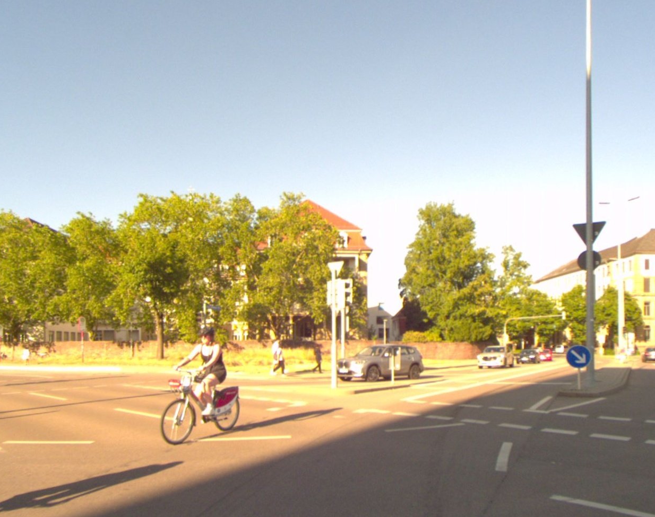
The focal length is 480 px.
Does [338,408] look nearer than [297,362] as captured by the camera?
Yes

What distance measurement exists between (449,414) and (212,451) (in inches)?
209

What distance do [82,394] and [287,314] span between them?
1674 inches

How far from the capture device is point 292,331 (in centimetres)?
6497

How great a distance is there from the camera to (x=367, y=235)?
71395mm

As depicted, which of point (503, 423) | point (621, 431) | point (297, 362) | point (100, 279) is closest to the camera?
point (621, 431)

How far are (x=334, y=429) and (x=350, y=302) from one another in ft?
22.1

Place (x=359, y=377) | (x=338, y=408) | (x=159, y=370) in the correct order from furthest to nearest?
1. (x=159, y=370)
2. (x=359, y=377)
3. (x=338, y=408)

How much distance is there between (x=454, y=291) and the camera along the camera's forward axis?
229 feet

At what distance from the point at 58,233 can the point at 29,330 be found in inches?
1079

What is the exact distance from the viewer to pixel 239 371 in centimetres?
2540

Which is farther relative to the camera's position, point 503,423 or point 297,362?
point 297,362

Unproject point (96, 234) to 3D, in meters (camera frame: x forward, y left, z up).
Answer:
(54.10, 24.86, 2.40)

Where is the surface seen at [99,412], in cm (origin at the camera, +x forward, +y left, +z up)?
(1110, 539, -364)

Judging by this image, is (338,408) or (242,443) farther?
(338,408)

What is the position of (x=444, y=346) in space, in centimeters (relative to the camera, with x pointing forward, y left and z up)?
(5802, -1439, -1079)

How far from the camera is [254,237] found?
52.4 meters

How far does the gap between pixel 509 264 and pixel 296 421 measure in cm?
6281

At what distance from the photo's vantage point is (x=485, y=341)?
65.8 meters

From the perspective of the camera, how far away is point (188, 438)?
6.78 metres

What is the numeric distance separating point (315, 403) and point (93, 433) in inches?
203

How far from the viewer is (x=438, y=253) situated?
67201 mm

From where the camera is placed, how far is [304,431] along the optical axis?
8.04 meters
